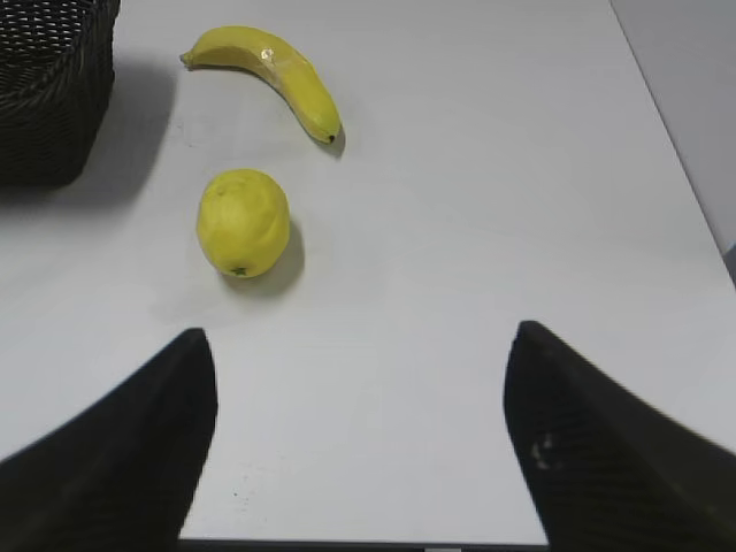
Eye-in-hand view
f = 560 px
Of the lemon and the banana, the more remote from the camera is the banana.
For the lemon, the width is 2.4 inches.
